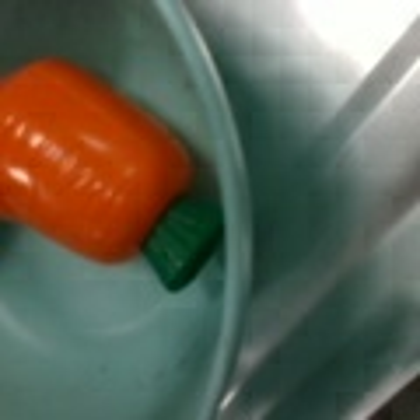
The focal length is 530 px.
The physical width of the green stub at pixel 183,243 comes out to 1.1 cm.
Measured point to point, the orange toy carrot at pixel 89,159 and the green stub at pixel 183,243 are 2.5 cm apart.
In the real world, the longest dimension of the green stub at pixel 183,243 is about 1.8 cm.
